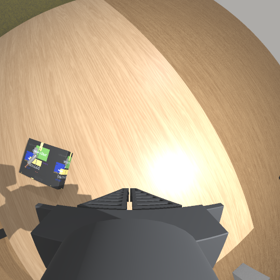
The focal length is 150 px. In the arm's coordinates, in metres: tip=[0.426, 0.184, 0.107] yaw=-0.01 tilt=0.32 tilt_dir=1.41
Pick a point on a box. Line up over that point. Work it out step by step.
Box: pixel (46, 164)
Going straight down, the gripper lands at: (125, 183)
Offset right in the picture ≈ -0.171 m
Offset up in the picture ≈ 0.033 m
Picture right, in the arm's axes = (cos(yaw), sin(yaw)) = (cos(-0.01), sin(-0.01)) = (1.000, -0.010)
Picture up, in the arm's axes = (-sin(yaw), cos(yaw)) = (0.010, 1.000)
Move = offset right × picture right + offset up × picture up = -0.171 × (1.000, -0.010) + 0.033 × (0.010, 1.000) = (-0.171, 0.035) m
Goal = tip + move = (0.426, 0.184) + (-0.171, 0.035) = (0.255, 0.219) m
Distance to move = √((-0.171)² + 0.035²) = 0.175 m
Lined up to begin with (within 0.02 m)? 0.175 ≥ 0.02, so no
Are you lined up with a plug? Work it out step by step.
Plug: pixel (31, 159)
Going straight down, the gripper lands at: (125, 183)
Offset right in the picture ≈ -0.207 m
Offset up in the picture ≈ 0.040 m
Picture right, in the arm's axes = (cos(yaw), sin(yaw)) = (cos(-0.01), sin(-0.01)) = (1.000, -0.010)
Picture up, in the arm's axes = (-sin(yaw), cos(yaw)) = (0.010, 1.000)
Move = offset right × picture right + offset up × picture up = -0.207 × (1.000, -0.010) + 0.040 × (0.010, 1.000) = (-0.207, 0.042) m
Goal = tip + move = (0.426, 0.184) + (-0.207, 0.042) = (0.219, 0.226) m
Distance to move = √((-0.207)² + 0.042²) = 0.211 m
Lined up (within 0.02 m)? 0.211 ≥ 0.02, so no
